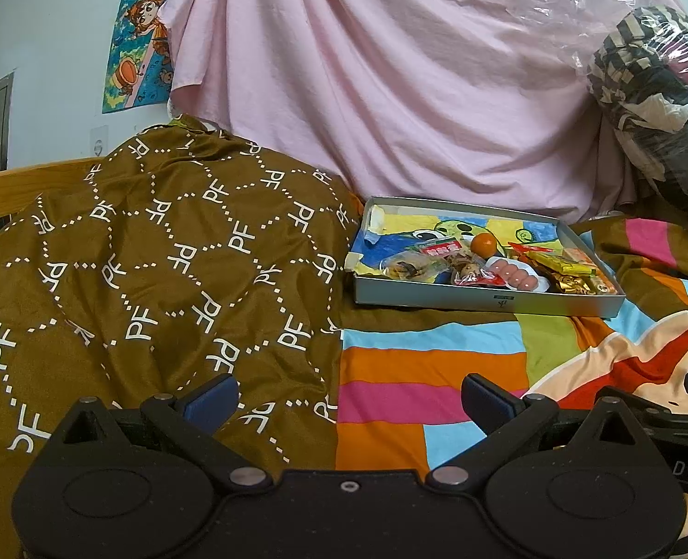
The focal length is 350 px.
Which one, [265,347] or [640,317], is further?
[640,317]

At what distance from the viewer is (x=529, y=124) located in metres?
0.545

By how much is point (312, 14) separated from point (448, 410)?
26.14 inches

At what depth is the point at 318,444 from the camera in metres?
0.225

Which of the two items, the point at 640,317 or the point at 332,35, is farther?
the point at 332,35

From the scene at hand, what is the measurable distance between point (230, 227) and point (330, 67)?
0.375 m

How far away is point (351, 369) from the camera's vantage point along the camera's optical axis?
0.996ft

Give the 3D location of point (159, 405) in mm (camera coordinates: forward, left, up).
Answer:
(86, 54, -36)

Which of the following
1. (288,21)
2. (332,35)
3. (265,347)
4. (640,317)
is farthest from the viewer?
(332,35)

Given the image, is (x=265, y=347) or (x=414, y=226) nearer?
(x=265, y=347)

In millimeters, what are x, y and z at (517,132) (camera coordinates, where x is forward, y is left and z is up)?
(545, -320, 278)

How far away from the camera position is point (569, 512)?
0.132ft

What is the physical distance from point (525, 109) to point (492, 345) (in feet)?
1.638

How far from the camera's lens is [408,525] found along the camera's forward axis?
46mm

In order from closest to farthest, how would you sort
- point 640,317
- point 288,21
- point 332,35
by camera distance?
point 640,317
point 288,21
point 332,35

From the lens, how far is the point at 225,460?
0.064 m

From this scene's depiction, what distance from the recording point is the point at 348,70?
20.85 inches

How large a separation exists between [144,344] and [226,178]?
23.5 cm

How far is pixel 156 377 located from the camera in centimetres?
22.2

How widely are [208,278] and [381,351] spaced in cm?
18.0

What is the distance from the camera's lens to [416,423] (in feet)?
0.858

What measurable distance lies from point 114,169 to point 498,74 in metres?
0.656

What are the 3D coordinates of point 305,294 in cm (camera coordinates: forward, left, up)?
(32.4, 3.6, -1.4)
